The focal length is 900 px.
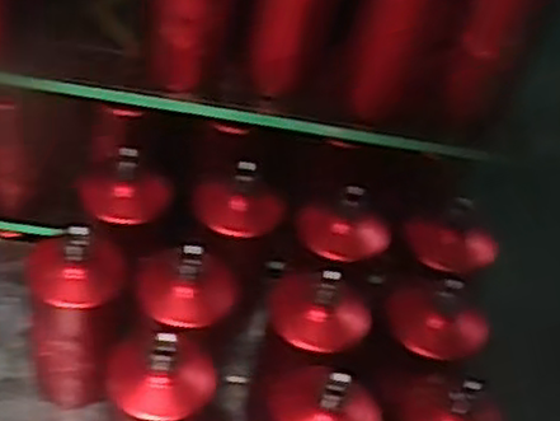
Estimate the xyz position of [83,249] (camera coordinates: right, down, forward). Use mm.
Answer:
(-163, 32, 738)

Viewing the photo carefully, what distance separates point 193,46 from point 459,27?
0.753ft

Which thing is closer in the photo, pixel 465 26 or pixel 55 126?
pixel 465 26

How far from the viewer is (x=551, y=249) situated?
1.774 meters

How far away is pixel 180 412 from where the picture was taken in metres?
0.697

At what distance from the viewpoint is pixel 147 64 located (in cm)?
83.1

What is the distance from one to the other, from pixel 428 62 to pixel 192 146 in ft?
0.804

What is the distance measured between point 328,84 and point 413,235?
0.158 metres

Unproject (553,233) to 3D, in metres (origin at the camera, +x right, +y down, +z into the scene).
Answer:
(0.500, 0.044, 1.741)

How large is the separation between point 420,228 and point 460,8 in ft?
0.639

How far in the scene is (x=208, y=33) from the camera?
0.822m

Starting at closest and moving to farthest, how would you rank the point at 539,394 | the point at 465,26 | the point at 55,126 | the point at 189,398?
the point at 189,398
the point at 465,26
the point at 55,126
the point at 539,394

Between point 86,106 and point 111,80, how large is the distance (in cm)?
6.2

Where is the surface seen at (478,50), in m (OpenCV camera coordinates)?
(0.164, -0.134, 0.791)

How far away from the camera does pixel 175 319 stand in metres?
0.742

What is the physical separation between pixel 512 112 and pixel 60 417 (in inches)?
20.15

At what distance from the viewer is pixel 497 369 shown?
4.960ft

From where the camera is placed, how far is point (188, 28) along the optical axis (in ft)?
2.635

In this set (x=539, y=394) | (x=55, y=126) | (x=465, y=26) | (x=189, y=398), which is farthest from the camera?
(x=539, y=394)

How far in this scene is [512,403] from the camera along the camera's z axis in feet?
4.974

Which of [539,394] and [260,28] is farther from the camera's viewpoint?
[539,394]

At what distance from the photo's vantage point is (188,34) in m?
0.808

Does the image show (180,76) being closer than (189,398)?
No
